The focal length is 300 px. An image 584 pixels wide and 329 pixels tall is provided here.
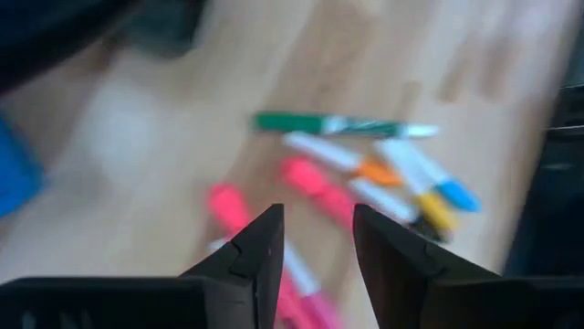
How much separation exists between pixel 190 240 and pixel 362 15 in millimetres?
197

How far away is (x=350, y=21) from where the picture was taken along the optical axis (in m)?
0.21

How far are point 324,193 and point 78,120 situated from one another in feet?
0.48

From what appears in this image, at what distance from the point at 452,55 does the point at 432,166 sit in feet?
0.32

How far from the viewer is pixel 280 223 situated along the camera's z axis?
0.292 ft

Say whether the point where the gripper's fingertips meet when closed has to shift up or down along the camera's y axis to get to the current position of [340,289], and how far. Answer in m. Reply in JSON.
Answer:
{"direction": "down", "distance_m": 0.064}

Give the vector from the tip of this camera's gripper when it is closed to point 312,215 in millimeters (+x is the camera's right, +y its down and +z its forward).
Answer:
(2, 13, 89)

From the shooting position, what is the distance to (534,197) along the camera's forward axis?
0.858ft

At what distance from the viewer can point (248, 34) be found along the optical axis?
0.19 m

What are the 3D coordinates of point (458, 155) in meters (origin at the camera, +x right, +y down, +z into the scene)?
(0.134, -0.010, 0.239)

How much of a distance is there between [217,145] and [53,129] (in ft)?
0.28

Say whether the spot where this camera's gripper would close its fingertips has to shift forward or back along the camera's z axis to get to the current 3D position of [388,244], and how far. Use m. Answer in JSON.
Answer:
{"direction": "back", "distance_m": 0.034}

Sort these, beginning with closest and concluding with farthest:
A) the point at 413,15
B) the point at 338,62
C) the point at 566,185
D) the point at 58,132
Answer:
the point at 58,132, the point at 338,62, the point at 413,15, the point at 566,185

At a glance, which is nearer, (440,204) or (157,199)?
(157,199)

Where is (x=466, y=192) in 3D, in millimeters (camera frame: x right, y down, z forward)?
(135, 19, 229)

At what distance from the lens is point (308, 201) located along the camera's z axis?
198 mm

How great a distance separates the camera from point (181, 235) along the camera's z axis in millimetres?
173

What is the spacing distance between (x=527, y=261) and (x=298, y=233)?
0.21m

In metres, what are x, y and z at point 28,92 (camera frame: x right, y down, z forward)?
(-0.139, -0.039, 0.154)

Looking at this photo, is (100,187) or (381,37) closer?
(100,187)

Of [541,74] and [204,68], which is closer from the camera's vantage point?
[204,68]

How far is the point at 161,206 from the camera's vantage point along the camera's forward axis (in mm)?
171

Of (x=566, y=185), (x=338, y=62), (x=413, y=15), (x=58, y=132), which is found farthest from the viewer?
(x=566, y=185)

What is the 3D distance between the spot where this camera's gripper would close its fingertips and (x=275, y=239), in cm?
3.3

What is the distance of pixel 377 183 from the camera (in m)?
0.21

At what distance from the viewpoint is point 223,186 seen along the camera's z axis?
179 millimetres
